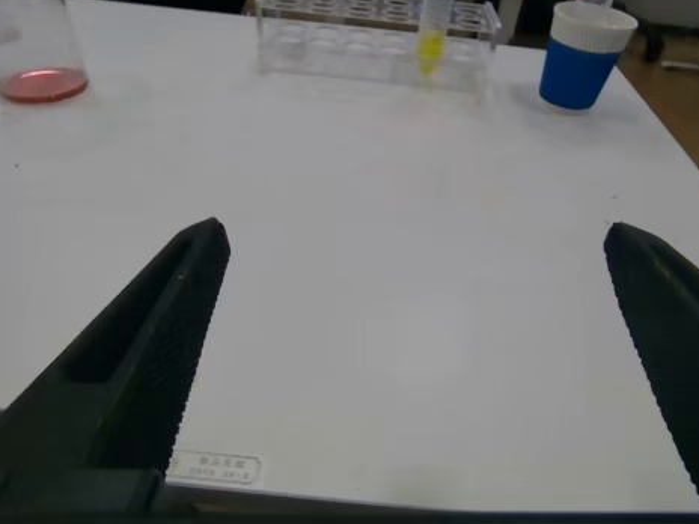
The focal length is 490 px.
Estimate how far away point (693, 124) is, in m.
2.205
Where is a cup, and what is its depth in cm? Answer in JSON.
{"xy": [592, 29], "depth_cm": 44.2}
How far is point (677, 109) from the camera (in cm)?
231.3
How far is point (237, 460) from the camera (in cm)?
21.9
